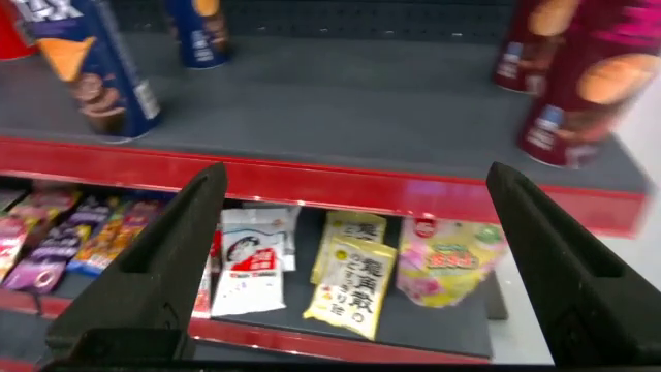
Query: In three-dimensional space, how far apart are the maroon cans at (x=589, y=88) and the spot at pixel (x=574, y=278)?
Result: Approx. 234 millimetres
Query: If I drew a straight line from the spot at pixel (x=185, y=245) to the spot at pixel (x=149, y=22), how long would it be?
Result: Approx. 603 millimetres
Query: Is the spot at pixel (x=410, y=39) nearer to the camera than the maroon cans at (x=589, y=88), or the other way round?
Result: The maroon cans at (x=589, y=88)
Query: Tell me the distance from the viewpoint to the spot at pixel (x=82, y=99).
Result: Approx. 291 millimetres
